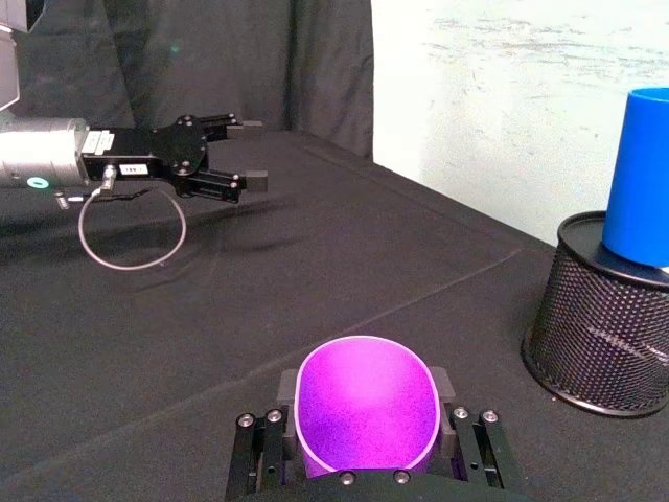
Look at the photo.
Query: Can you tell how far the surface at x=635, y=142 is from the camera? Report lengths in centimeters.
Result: 19.9 centimeters
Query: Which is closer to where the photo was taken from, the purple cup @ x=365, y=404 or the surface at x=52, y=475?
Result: the purple cup @ x=365, y=404
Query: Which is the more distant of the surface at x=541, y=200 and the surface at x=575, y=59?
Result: the surface at x=541, y=200
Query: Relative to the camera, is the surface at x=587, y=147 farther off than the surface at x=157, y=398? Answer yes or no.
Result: yes
